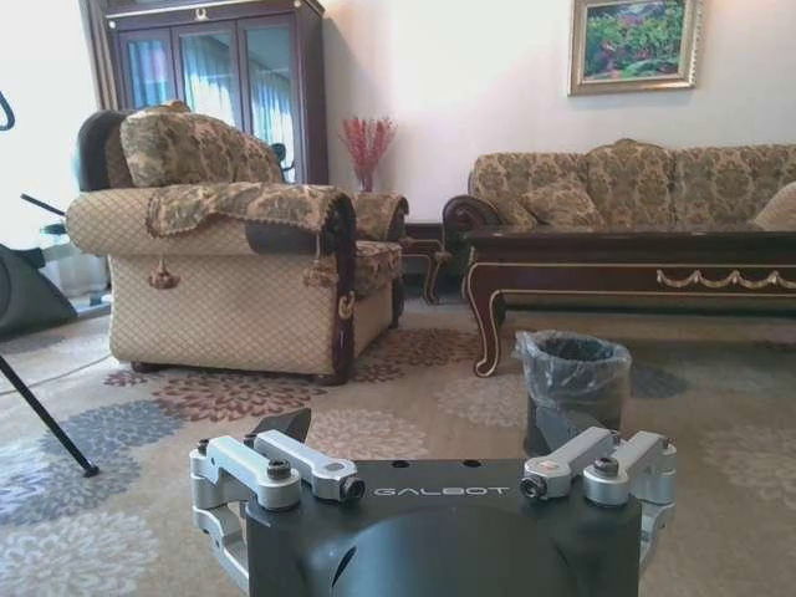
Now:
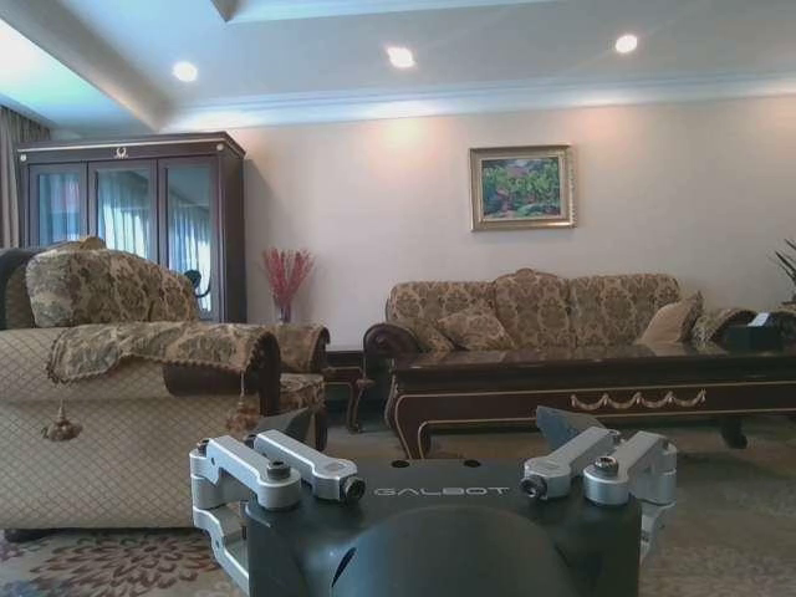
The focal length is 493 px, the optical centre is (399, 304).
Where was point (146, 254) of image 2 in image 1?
[231, 122]
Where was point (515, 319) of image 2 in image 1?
[608, 195]
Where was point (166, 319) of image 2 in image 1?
[247, 181]
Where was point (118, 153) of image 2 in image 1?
[198, 15]
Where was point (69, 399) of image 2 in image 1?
[167, 254]
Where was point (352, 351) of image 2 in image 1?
[432, 224]
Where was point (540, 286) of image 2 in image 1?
[641, 159]
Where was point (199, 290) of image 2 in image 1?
[285, 163]
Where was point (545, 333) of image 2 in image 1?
[640, 212]
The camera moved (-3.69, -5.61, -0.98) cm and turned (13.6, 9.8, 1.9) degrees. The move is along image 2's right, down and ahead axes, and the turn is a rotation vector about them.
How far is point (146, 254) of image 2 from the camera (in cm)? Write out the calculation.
Match in image 1: (231, 122)
Lens distortion: small
Without the rotation = (231, 122) rotated by (-13.6, -9.8, -1.9) degrees = (139, 245)
Parallax in y = 245 - 254 = -9 px, too small to triangulate
Estimated depth: about 345.8 cm
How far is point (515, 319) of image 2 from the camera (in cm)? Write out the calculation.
Match in image 1: (608, 195)
Lens distortion: small
Without the rotation = (608, 195) rotated by (-13.6, -9.8, -1.9) degrees = (509, 312)
Parallax in y = 312 - 319 = -7 px, too small to triangulate
Estimated depth: about 347.1 cm
